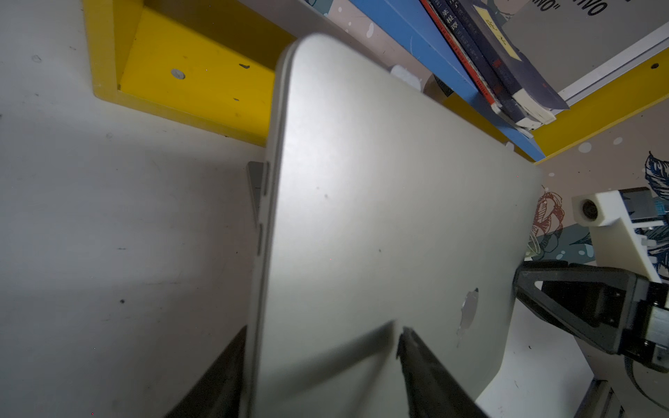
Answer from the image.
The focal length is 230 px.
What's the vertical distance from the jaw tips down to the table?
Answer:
The tips are 78 millimeters up.
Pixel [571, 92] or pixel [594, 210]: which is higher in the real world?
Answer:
It's pixel [571, 92].
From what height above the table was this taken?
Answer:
The camera is at 166 millimeters.
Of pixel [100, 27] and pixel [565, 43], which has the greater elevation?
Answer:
Pixel [565, 43] is higher.
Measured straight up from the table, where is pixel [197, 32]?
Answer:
It's 15 millimeters up.
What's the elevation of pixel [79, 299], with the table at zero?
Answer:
It's 0 millimeters up.
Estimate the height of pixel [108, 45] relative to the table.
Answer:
It's 40 millimeters up.
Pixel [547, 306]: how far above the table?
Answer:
It's 99 millimeters up.
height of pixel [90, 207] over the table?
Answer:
Its height is 0 millimeters.
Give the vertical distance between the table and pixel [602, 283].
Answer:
Its height is 134 millimeters.
